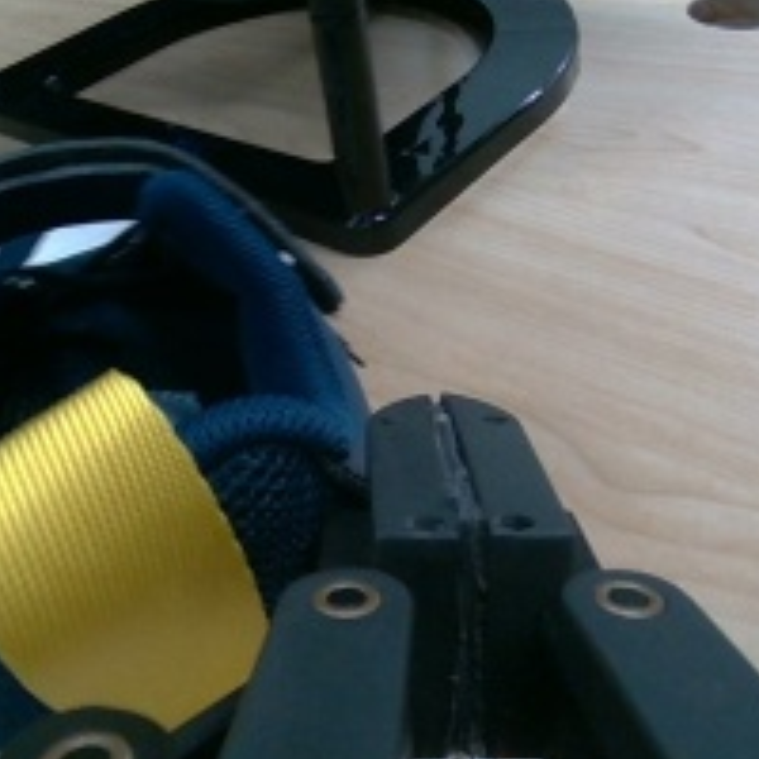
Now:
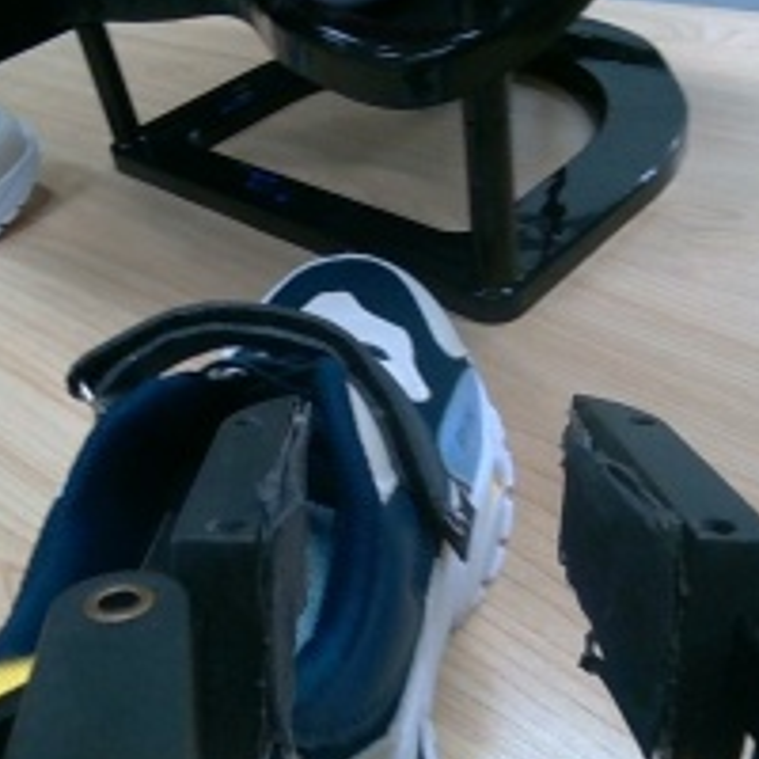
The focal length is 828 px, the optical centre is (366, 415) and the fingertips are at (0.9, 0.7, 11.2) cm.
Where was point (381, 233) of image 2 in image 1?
[247, 167]
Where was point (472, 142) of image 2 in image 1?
[321, 41]
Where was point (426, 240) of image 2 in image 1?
[296, 172]
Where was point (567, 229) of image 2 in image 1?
[446, 154]
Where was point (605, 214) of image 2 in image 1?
[487, 137]
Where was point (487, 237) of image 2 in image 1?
[352, 157]
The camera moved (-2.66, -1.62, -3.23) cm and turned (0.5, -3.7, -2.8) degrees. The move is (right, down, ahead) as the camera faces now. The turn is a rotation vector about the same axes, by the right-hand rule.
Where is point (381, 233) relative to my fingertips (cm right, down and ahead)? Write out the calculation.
Match in image 1: (247, 167)
Lens distortion: small
Corrected for the turn = (247, 167) rotated by (-0.5, 3.7, 2.8) degrees = (313, 172)
Shift in x = 313 - 381 = -68 px
Pixels from centre = 313 - 366 = -53 px
Depth = (focal length * move right - pixels from centre * move ahead) / shift = (828 * (-2.66) - (-53) * (-3.23)) / (-68) = (-2202.48 - 171.19) / (-68) = -2373.67 / (-68) = 34.9 cm
Right of the camera = (x - centre x) * depth / focal length = (381 - 366) * 34.9 / 828 = 0.6 cm
Down from the camera = (y - centre y) * depth / focal length = (233 - 415) * 34.9 / 828 = -7.7 cm
From the fingertips = (right, down, depth) - fingertips = (0.6, -7.7, 34.9) - (0.9, 0.7, 11.2) = (-0.3, -8.4, 23.7) cm
Between the fingers? no
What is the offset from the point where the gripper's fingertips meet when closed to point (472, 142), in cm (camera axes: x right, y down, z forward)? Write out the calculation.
Match in image 1: (321, 41)
Lens distortion: small
Corrected for the turn = (321, 41) rotated by (-0.5, 3.7, 2.8) degrees = (393, 49)
Shift in y = 49 - 142 = -93 px
Pixels from centre = 49 - 415 = -366 px
Depth = (focal length * move down - pixels from centre * move ahead) / shift = (828 * (-1.62) - (-366) * (-3.23)) / (-93) = (-1341.36 - 1182.18) / (-93) = -2523.54 / (-93) = 27.1 cm
Right of the camera = (x - centre x) * depth / focal length = (472 - 366) * 27.1 / 828 = 3.5 cm
Down from the camera = (y - centre y) * depth / focal length = (142 - 415) * 27.1 / 828 = -8.9 cm
From the fingertips = (right, down, depth) - fingertips = (3.5, -8.9, 27.1) - (0.9, 0.7, 11.2) = (2.6, -9.6, 15.9) cm
Between the fingers? no
